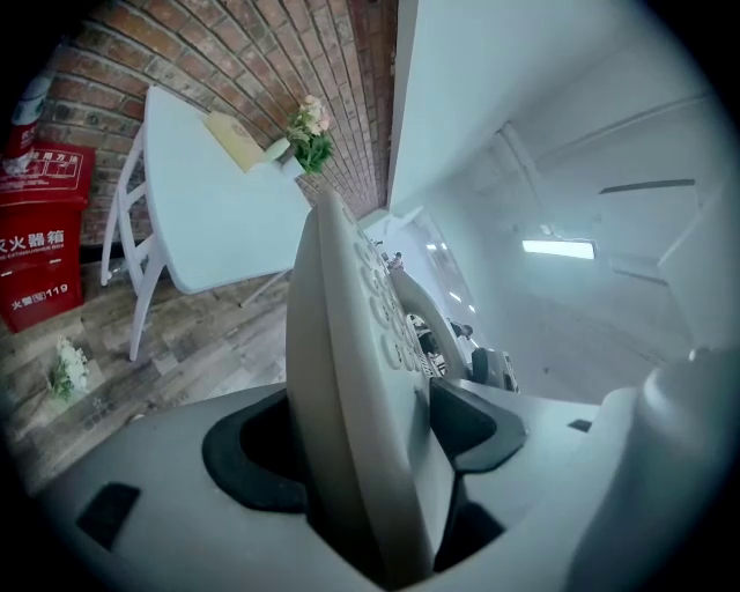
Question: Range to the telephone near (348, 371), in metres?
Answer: 0.064 metres.

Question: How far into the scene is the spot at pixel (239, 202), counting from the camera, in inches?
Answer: 12.8 inches.

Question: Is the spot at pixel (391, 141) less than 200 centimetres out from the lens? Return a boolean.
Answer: True

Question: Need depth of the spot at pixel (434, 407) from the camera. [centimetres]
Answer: 9.3 centimetres.

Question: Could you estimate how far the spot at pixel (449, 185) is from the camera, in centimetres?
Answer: 278.2 centimetres.

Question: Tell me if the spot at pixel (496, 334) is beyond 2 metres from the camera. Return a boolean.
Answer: True

